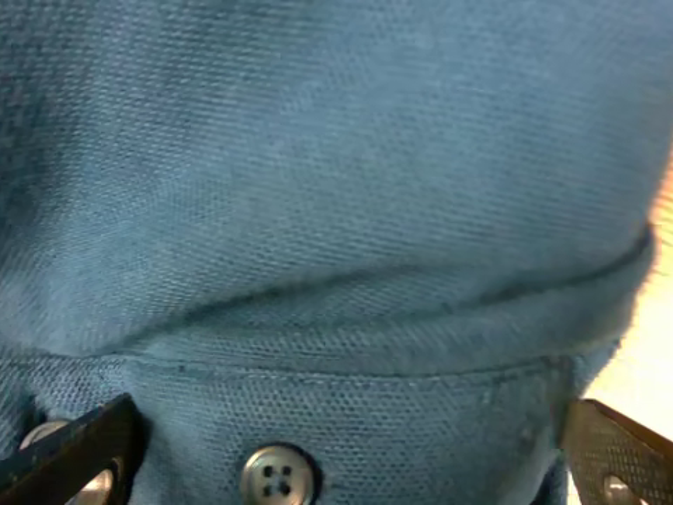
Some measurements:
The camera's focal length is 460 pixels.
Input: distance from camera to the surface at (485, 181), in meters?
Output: 0.081 m
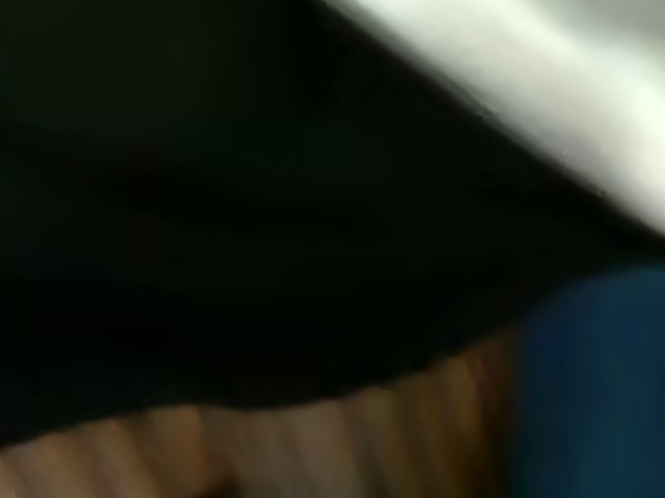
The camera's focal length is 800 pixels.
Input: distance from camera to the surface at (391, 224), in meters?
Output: 0.085 m
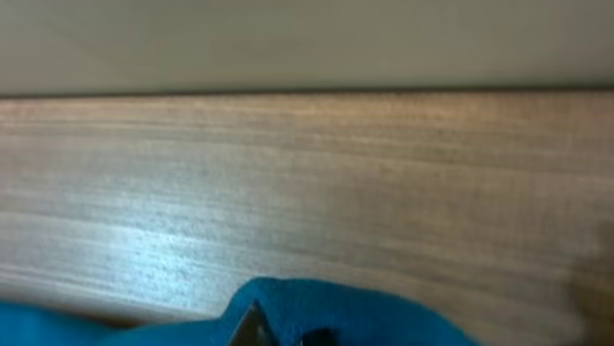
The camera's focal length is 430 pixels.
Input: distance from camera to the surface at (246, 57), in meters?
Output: 0.223 m
